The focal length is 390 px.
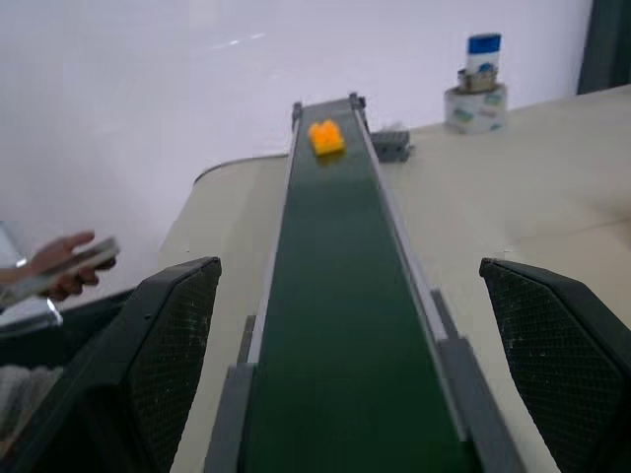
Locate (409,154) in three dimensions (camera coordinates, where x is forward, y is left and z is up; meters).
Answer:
(0.567, -0.135, 0.122)

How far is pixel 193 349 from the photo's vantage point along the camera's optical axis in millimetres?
83

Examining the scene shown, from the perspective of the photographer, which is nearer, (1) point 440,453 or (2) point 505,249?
(1) point 440,453

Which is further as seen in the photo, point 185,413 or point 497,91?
point 497,91

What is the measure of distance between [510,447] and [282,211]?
21.3 centimetres

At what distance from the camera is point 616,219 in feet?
1.13

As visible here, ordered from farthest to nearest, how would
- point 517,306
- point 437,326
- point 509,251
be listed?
point 509,251, point 437,326, point 517,306

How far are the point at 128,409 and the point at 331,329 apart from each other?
124mm

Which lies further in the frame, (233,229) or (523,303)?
(233,229)

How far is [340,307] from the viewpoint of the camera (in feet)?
0.61

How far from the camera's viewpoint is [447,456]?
0.12 m

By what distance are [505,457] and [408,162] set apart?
1.560 feet

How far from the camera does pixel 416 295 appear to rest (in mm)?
192

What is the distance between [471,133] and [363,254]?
464 mm

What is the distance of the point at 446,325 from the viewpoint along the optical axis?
178mm

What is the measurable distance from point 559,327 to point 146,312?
0.07 m

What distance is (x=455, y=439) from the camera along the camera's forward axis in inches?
4.82

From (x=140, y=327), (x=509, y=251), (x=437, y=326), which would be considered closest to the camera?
(x=140, y=327)

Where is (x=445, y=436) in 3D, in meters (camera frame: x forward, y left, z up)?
(0.124, -0.041, -0.064)

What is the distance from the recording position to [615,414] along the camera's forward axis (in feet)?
0.19

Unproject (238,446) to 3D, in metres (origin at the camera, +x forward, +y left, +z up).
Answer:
(0.131, 0.027, -0.071)

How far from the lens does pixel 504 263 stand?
0.310 ft

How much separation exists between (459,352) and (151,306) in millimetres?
126
